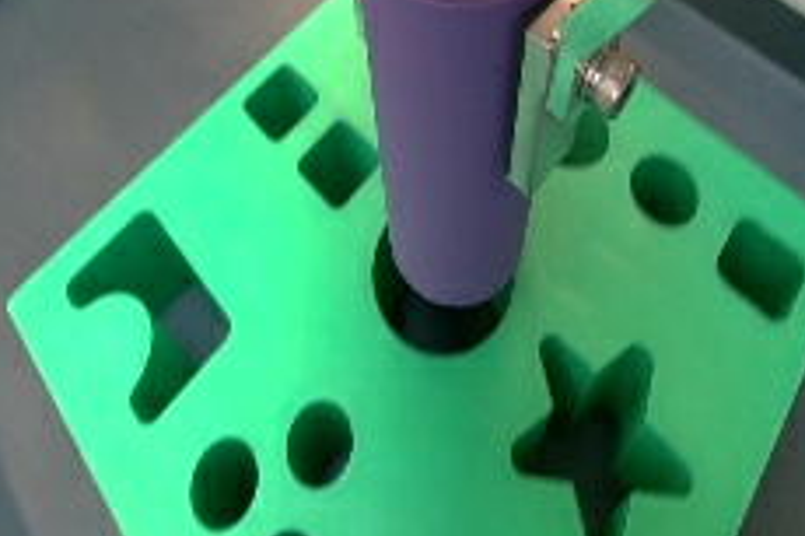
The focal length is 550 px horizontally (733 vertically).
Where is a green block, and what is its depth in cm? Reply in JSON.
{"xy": [589, 471], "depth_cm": 21.7}
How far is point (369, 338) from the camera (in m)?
0.193
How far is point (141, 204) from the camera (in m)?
0.221
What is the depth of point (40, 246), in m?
0.273
